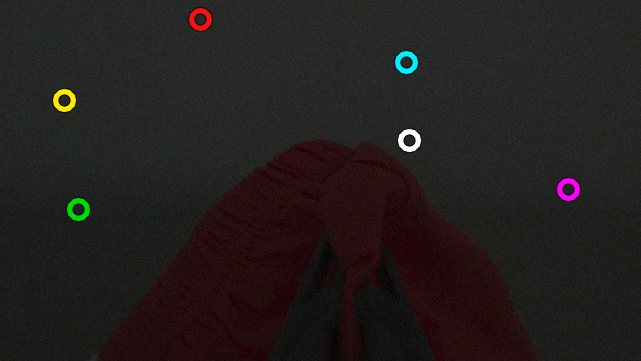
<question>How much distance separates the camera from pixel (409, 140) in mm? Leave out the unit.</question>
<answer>499</answer>
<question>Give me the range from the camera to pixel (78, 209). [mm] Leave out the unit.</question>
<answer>462</answer>
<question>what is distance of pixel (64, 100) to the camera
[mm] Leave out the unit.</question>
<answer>377</answer>
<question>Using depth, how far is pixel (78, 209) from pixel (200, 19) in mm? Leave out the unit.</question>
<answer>248</answer>
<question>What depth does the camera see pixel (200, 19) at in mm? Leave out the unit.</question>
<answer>354</answer>
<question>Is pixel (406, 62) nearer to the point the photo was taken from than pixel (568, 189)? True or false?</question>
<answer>True.</answer>
